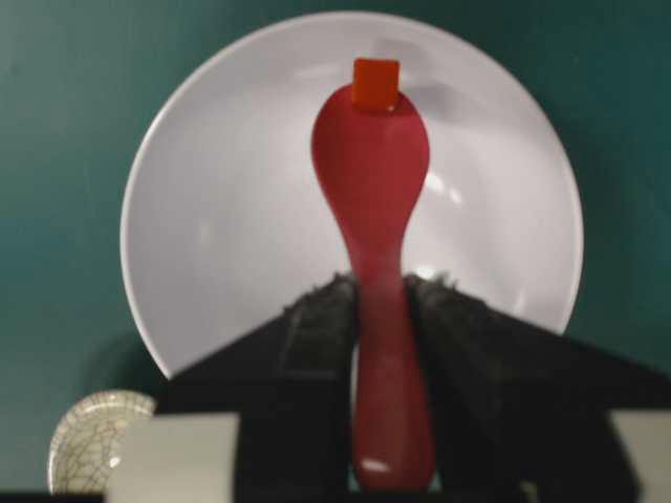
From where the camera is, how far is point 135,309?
232 mm

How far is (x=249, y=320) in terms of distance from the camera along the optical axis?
27.1 centimetres

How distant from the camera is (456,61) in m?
0.226

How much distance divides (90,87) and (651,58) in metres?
0.234

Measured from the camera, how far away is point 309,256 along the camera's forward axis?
27.9cm

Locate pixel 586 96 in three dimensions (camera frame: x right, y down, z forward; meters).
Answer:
(0.106, -0.069, 0.283)

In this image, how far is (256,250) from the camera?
27.7 centimetres

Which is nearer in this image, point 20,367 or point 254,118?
point 254,118

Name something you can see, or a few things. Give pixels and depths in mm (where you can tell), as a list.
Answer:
- bowl [231,209]: 271 mm
- spoon [372,178]
- block [375,85]

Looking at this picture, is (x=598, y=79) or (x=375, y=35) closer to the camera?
(x=375, y=35)

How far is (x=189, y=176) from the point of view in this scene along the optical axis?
0.250 m

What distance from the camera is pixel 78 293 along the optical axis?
0.301 metres

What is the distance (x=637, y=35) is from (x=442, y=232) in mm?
115

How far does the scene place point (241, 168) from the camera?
268mm

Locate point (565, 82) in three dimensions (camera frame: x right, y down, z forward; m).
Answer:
(0.097, -0.074, 0.282)

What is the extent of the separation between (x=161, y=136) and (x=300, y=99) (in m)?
0.057
